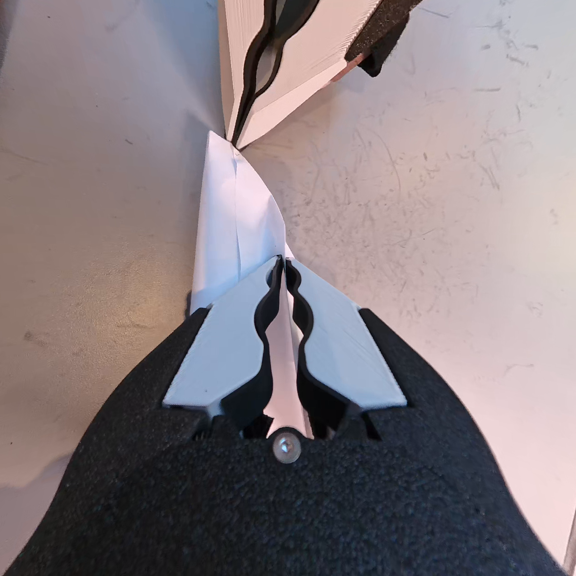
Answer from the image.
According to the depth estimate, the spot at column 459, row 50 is 18cm from the camera.
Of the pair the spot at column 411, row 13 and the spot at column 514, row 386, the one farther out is the spot at column 514, row 386.
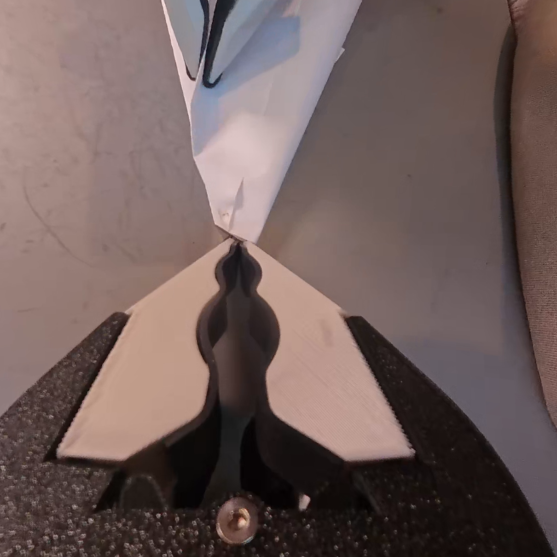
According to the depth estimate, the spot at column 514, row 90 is 21cm from the camera.
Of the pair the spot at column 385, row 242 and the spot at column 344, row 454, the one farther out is the spot at column 385, row 242.
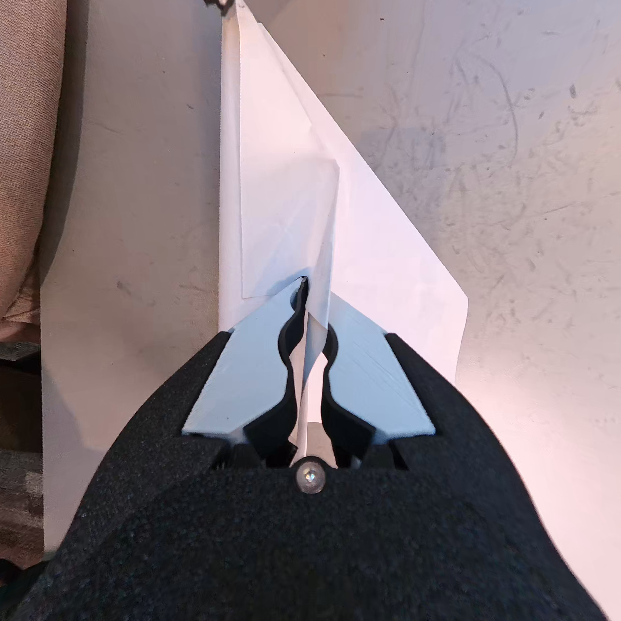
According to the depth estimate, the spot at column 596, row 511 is 19cm from the camera.
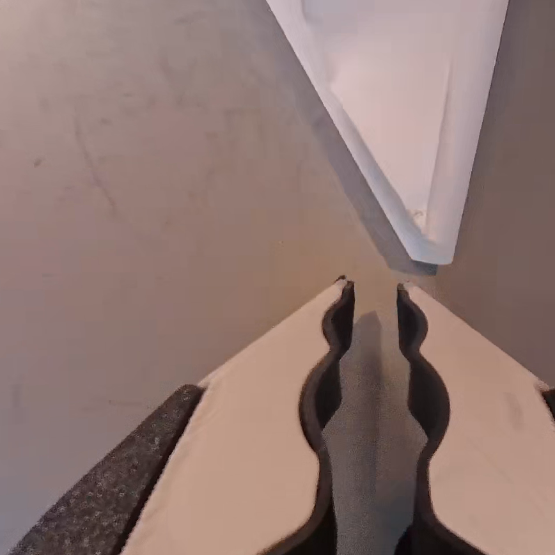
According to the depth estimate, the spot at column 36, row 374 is 15cm from the camera.
